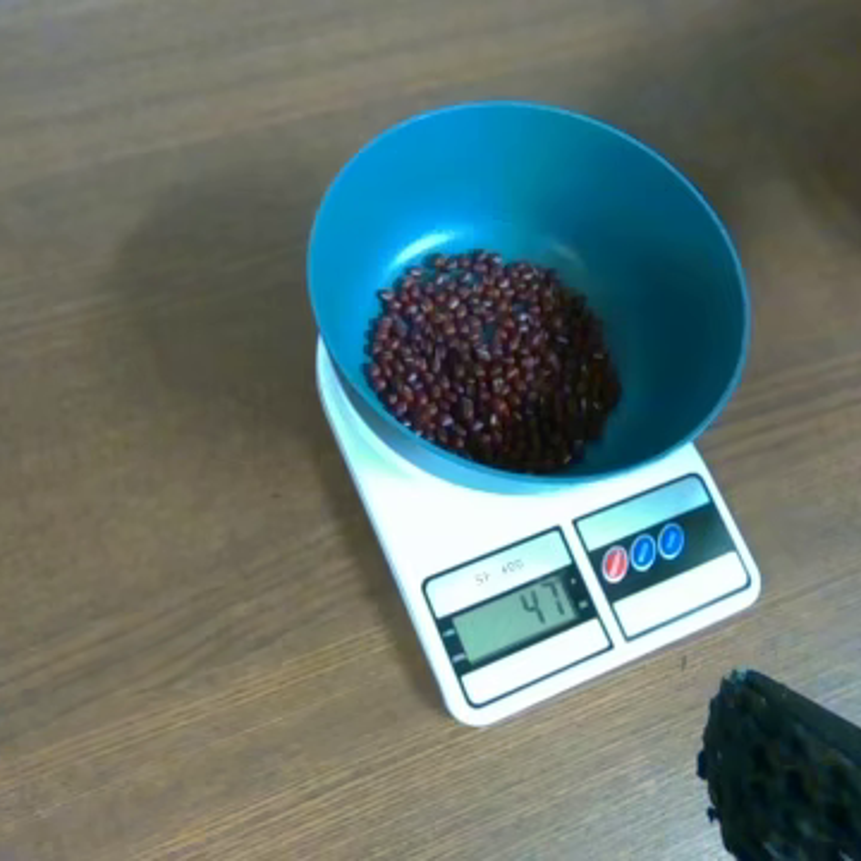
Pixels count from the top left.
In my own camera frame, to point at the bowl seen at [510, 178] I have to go up.
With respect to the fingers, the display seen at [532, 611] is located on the right.
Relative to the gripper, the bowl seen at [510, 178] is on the right.
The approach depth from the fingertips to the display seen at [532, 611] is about 189 millimeters.
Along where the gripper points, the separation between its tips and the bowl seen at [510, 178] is 295 millimeters.
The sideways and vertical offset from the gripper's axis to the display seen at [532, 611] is 72 millimeters right and 139 millimeters down.
